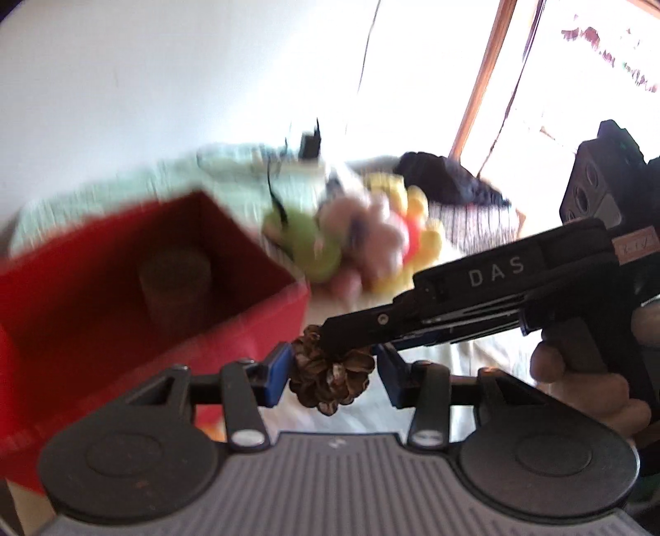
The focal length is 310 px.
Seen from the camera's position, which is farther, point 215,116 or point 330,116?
point 330,116

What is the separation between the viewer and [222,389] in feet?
0.27

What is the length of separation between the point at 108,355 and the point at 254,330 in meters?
0.20

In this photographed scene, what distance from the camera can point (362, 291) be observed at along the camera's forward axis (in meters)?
0.42

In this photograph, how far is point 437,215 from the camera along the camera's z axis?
3.205 ft

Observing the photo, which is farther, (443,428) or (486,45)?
(486,45)

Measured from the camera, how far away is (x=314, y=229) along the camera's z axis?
37.7 cm

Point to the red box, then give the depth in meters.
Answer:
[124,297], 0.304 meters

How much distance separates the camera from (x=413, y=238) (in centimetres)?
40.2

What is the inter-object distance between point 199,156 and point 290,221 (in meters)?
0.43

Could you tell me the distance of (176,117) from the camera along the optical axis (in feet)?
1.78

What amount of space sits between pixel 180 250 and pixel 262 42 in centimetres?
55.4

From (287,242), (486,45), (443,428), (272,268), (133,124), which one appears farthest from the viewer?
(486,45)

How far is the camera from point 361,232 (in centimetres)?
35.3

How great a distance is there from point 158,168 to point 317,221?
45.5 cm

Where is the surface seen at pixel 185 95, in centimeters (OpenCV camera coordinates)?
(-33.8, -39.0, 52.3)

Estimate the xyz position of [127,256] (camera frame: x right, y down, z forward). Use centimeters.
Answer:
(-23.7, -1.9, 28.1)

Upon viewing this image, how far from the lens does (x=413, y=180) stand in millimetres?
1007
